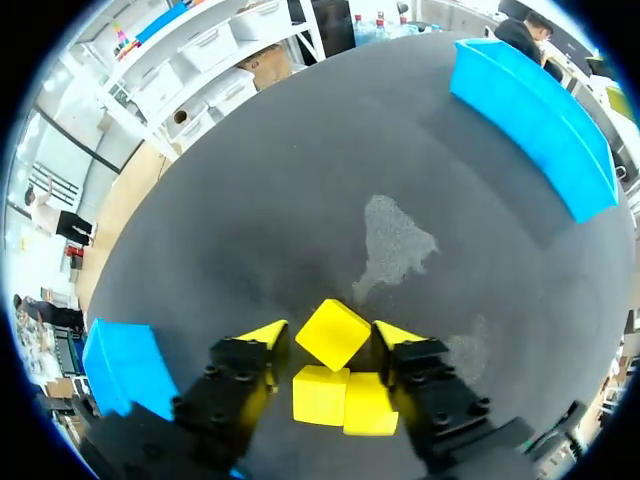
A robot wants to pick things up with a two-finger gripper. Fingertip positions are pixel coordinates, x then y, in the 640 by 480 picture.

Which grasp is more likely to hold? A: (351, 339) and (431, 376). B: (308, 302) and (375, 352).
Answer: B

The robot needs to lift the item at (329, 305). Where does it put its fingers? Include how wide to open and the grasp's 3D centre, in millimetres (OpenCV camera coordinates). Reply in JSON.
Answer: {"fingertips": [[306, 302], [374, 354]], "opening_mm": 55, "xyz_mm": [7, 53, 123]}

